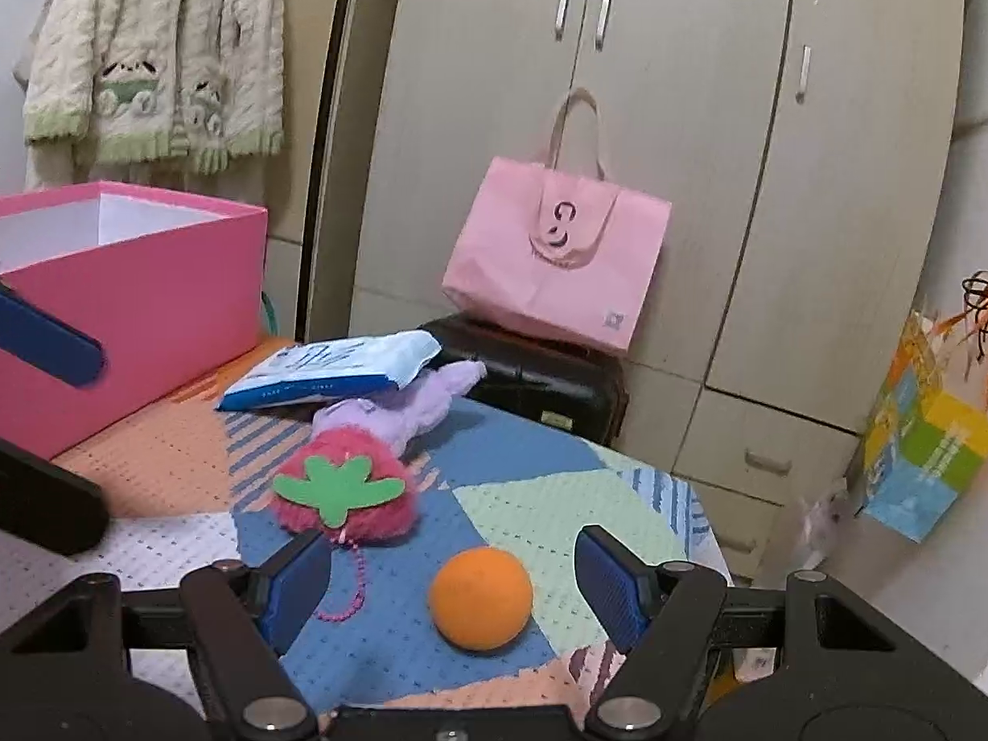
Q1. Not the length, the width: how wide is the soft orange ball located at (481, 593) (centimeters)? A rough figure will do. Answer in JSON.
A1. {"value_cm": 4}

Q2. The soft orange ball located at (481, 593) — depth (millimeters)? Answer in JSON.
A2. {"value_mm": 220}

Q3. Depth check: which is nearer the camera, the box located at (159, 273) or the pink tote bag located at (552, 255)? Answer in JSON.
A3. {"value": "box"}

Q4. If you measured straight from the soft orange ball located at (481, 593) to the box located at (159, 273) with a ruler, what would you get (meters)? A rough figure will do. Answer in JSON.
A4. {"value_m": 0.26}

